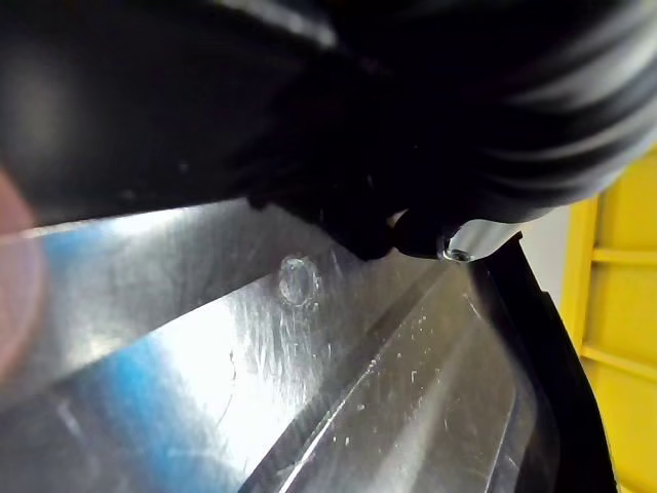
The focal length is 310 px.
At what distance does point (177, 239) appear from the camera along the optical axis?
0.272 ft

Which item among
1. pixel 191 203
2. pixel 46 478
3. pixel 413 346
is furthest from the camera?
pixel 413 346

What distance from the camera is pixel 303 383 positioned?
0.09 metres

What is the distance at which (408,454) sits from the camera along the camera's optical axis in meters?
0.10

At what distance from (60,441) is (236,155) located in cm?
7.7

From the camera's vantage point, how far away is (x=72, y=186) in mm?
72

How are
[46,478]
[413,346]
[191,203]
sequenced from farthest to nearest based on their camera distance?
1. [413,346]
2. [191,203]
3. [46,478]

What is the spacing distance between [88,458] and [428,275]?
115mm

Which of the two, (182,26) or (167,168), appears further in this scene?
(167,168)

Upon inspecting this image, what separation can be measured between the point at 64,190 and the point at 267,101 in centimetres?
5.4

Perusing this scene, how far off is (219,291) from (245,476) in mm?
47

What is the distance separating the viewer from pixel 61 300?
0.07 meters

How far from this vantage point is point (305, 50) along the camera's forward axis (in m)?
0.07

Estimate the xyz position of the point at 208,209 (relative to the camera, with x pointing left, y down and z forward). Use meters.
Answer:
(0.033, -0.013, 0.082)

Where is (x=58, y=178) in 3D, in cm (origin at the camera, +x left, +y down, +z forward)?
(6.3, -1.8, 7.1)

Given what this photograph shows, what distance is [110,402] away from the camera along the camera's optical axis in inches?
2.73

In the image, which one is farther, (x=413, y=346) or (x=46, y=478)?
(x=413, y=346)

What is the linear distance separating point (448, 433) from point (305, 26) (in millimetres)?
129

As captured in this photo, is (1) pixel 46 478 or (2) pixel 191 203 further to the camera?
(2) pixel 191 203

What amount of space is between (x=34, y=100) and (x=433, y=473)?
0.476ft

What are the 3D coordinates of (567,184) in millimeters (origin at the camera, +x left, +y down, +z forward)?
(-47, -15, 63)

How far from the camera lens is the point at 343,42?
6.5cm

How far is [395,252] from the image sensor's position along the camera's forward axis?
113 mm
